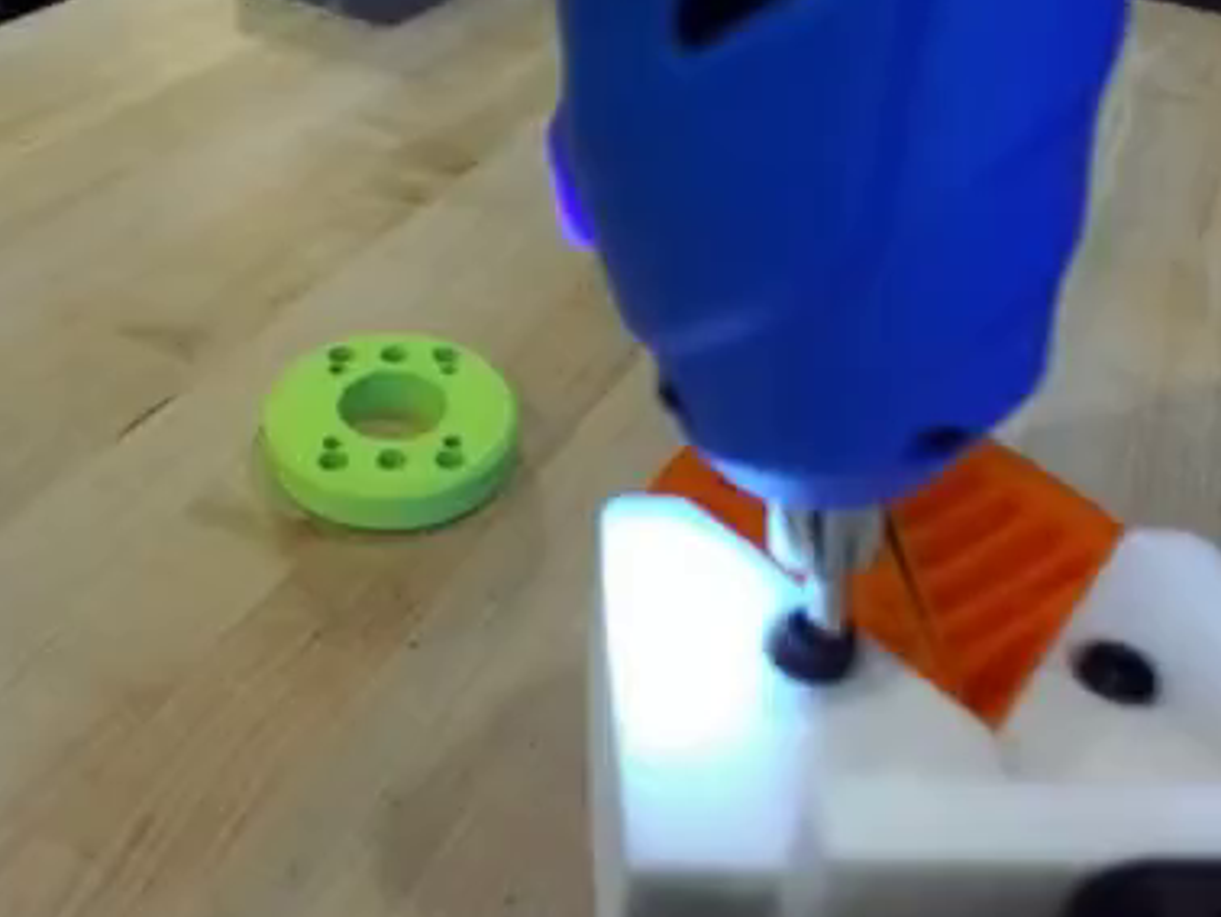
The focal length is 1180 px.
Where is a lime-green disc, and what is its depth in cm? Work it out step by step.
Position in the image: (395, 414)
Opposite edges: (263, 431), (515, 431)
Size in the image = 515 - 263 = 252 px
Physical size ~ 8.5 cm
Distance from the camera = focal length * physical size / size in the image = 1180 * 8.5 / 252 = 39.8 cm
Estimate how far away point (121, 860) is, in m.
0.29
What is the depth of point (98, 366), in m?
0.45
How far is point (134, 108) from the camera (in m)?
0.62
